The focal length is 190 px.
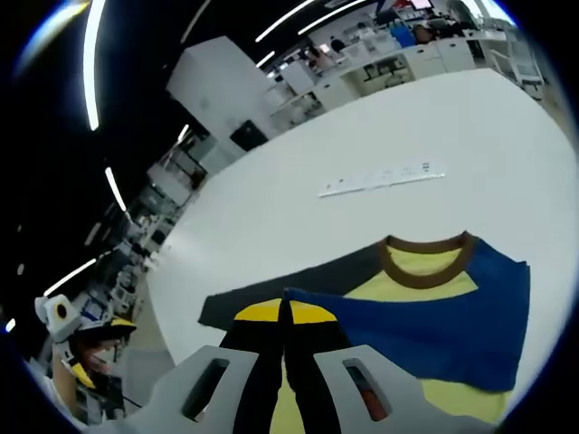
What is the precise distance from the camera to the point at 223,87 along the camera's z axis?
2291 millimetres

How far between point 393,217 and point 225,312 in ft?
1.31

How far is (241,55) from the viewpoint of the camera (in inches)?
94.34

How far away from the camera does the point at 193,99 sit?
2.51 metres

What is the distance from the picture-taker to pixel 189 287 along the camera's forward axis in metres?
0.60

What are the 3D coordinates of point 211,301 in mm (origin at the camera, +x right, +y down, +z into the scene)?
(-202, 226, 454)

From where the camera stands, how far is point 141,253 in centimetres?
471.8

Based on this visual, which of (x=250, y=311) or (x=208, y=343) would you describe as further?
(x=208, y=343)

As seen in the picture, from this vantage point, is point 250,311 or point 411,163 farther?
point 411,163

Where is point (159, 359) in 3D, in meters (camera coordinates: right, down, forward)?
(-0.443, 0.496, 0.419)

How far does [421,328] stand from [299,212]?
358 mm

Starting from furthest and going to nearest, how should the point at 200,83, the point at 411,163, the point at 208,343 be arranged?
the point at 200,83
the point at 208,343
the point at 411,163

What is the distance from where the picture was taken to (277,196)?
58.4 centimetres

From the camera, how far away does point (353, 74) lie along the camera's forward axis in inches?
75.29

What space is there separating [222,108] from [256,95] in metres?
0.59

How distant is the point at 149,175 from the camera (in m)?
4.75

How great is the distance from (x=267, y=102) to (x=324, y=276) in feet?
10.15

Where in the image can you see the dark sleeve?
(298, 285)
